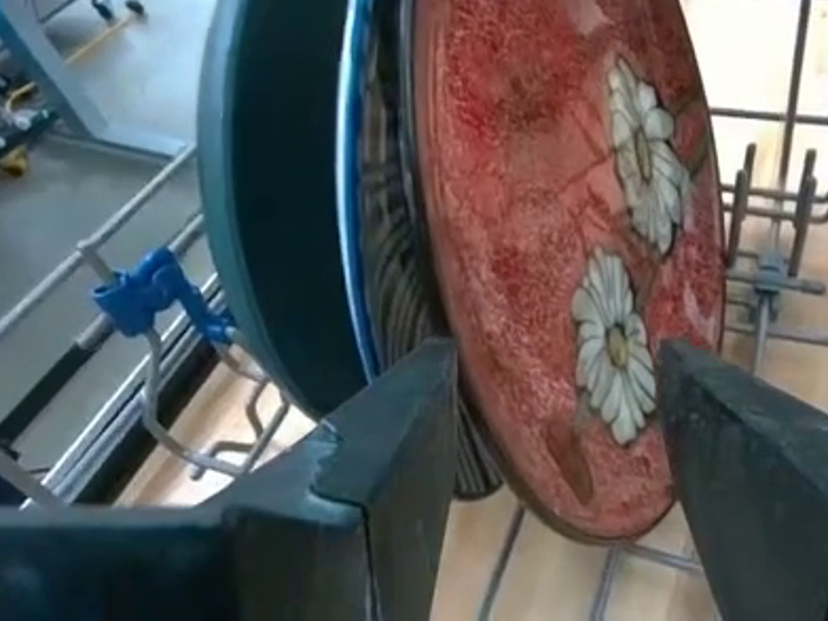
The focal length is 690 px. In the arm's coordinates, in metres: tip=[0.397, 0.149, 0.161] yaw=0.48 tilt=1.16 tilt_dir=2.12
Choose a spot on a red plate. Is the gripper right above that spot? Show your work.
Red plate: pixel (564, 134)
Going straight down, the gripper lands at: (593, 555)
Error right in the picture: about 0.005 m (measured parallel to the ground, though from here the point appears left of the landing spot)
Error up in the picture: about 0.105 m
Picture right, in the arm's axes = (cos(yaw), sin(yaw)) = (cos(0.48), sin(0.48)) = (0.887, 0.462)
Picture up, in the arm's axes = (-sin(yaw), cos(yaw)) = (-0.462, 0.887)
Move = error right * picture right + error up * picture up = 0.005 * (0.887, 0.462) + 0.105 * (-0.462, 0.887) = (-0.044, 0.095) m
Goal = tip + move = (0.397, 0.149) + (-0.044, 0.095) = (0.353, 0.244) m
Length of the move = sqrt((-0.044)^2 + 0.095^2) = 0.105 m
Lined up (within 0.02 m)? 0.105 >= 0.02, so no
